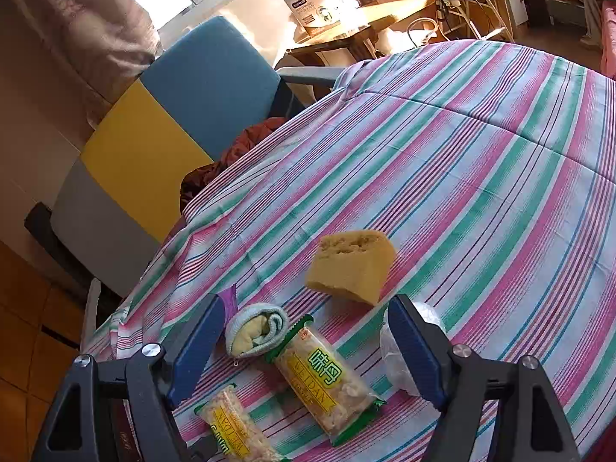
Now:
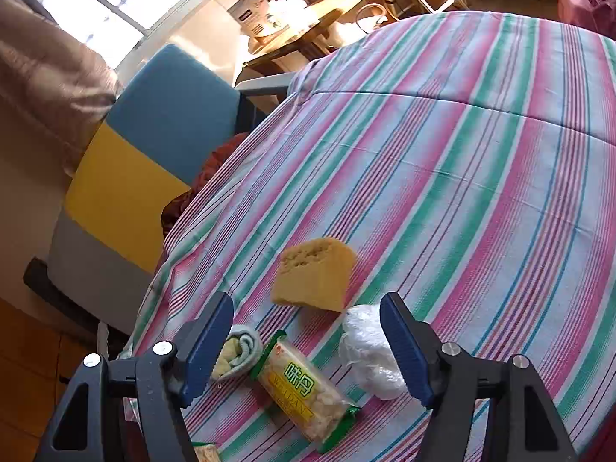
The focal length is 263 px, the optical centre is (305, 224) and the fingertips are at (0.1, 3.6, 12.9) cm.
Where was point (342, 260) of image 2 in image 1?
[386, 254]
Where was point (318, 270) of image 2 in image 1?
[364, 260]
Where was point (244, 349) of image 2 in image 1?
[271, 328]
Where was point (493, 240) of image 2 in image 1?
[525, 261]
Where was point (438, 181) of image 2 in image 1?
[482, 198]
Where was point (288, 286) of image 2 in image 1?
[326, 271]
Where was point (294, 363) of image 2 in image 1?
[321, 350]
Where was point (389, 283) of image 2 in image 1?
[427, 284]
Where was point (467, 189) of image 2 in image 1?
[507, 211]
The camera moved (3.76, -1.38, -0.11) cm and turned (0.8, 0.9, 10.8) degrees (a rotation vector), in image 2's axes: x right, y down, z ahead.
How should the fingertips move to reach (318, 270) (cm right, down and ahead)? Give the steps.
Same point in image 1: (364, 260)
Lens distortion: small
With the camera's turn undone = (364, 260) rotated by (-0.8, -0.9, -10.8) degrees = (366, 252)
Parallax in x = 366 - 318 = 48 px
Pixels from centre = 366 - 305 = 61 px
Depth = (focal length * move right - pixels from centre * move ahead) / parallax = (263 * 3.76 - 61 * (-0.11)) / 48 = (988.88 - (-6.71)) / 48 = 995.59 / 48 = 20.7 cm
Right of the camera = (x - centre x) * depth / focal length = (318 - 305) * 20.7 / 263 = 1.0 cm
Down from the camera = (y - centre y) * depth / focal length = (270 - 224) * 20.7 / 263 = 3.6 cm
From the fingertips = (right, down, depth) - fingertips = (1.0, 3.6, 20.7) - (0.1, 3.6, 12.9) = (0.9, 0.0, 7.8) cm
Between the fingers? no
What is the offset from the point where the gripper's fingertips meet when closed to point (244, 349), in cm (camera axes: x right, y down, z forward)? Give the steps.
Same point in image 1: (271, 328)
Lens distortion: too large to triangulate
Estimated depth: about 19.5 cm
Right of the camera: about -5.0 cm
Down from the camera: about 10.3 cm
From the fingertips = (right, down, depth) - fingertips = (-5.0, 10.3, 19.5) - (0.1, 3.6, 12.9) = (-5.1, 6.7, 6.6) cm
Between the fingers? no
